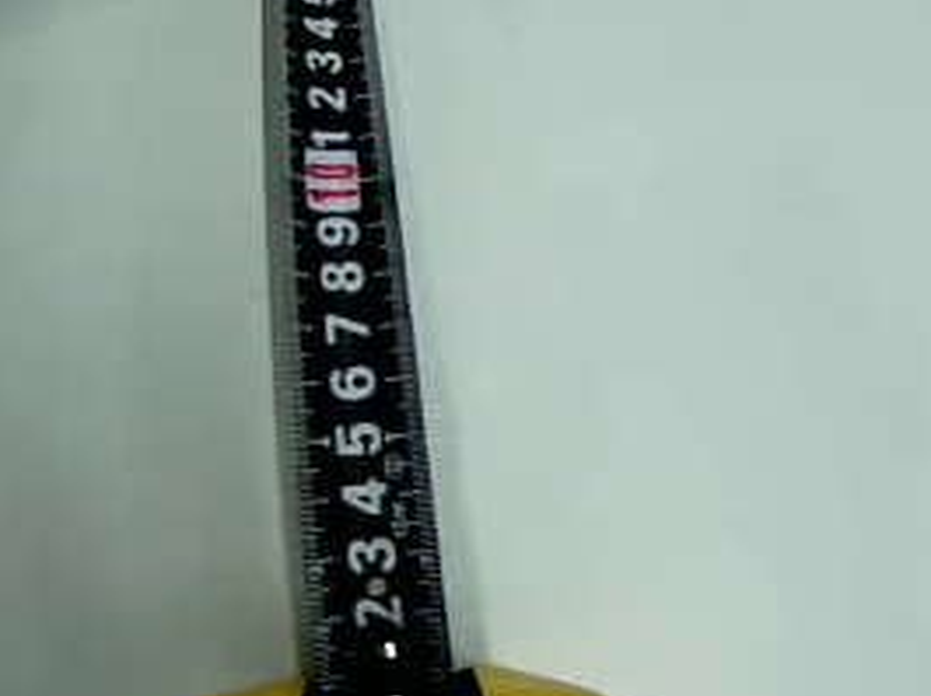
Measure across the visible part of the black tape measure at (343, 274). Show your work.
Actual size: about 2.2 cm
Edges: (281, 281), (403, 268)
Size in the image = sqrt((403 - 281)^2 + (281 - 268)^2) = 123 px
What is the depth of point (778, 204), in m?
0.147
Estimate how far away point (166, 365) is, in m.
0.143
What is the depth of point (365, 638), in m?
0.111
